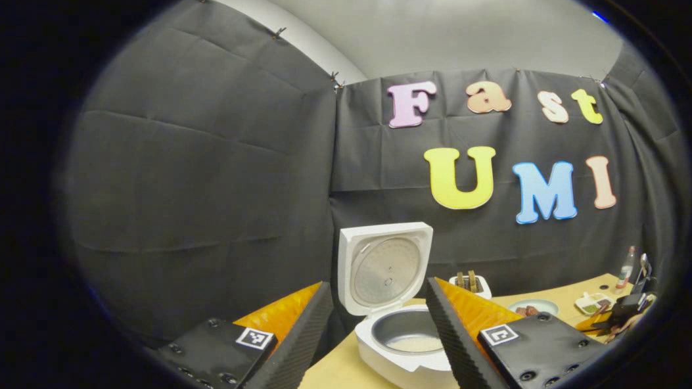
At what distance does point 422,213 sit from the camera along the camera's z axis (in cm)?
92.5

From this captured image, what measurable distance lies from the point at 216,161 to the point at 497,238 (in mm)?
1189

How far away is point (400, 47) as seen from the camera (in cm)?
214.9

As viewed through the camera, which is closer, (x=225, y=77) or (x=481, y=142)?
(x=225, y=77)

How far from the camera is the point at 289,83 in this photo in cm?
96.3

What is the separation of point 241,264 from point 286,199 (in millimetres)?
388

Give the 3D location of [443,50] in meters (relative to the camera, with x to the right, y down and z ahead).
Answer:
(1.221, -2.235, 1.967)

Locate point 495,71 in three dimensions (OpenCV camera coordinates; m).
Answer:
(0.895, -0.885, 0.845)

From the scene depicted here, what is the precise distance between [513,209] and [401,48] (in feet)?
9.155

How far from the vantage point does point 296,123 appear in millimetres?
1013

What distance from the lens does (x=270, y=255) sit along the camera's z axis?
0.821 meters

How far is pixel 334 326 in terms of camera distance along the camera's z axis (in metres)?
1.045

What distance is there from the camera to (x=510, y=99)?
0.785 meters

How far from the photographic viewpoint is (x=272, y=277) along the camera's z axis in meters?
0.808

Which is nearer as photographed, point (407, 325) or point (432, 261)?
point (407, 325)

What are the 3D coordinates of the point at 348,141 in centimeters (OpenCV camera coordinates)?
(1.1, -35.8, 121.9)

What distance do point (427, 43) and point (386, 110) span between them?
2.014m

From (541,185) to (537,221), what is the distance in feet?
0.647

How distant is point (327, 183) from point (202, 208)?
0.731 metres

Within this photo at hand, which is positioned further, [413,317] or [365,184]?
[365,184]

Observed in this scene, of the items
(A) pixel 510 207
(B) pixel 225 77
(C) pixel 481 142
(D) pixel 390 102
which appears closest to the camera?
(B) pixel 225 77

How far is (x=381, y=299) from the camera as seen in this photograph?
1.540 ft

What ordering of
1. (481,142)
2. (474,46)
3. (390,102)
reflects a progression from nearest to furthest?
(481,142), (390,102), (474,46)
